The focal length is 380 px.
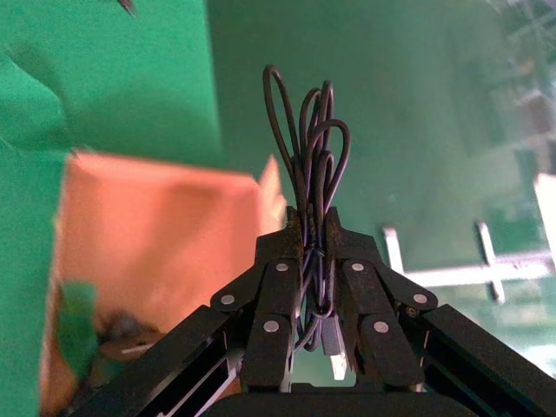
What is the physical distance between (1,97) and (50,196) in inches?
3.68

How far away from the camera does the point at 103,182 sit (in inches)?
14.05

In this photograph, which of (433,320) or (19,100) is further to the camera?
(19,100)

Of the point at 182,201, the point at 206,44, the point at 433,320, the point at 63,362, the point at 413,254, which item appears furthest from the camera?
the point at 413,254

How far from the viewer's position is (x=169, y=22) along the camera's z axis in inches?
17.43

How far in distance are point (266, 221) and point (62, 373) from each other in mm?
232

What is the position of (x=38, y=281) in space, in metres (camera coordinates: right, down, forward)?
(-0.198, 0.061, 0.315)

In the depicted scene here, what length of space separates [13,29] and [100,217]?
0.187m

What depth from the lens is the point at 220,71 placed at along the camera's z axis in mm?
470

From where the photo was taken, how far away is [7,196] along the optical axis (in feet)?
1.035

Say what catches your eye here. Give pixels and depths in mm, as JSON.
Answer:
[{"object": "reddish-brown box", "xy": [159, 226], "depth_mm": 379}]

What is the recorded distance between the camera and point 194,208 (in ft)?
1.326

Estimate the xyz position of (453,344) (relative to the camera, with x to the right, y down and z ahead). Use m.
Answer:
(0.040, 0.031, 0.085)

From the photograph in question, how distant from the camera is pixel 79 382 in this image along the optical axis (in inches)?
12.30

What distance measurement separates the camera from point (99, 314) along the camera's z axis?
33.2cm

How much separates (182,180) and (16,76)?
168 mm

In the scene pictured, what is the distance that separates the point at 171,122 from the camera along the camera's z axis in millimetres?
417

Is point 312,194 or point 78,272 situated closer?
point 312,194
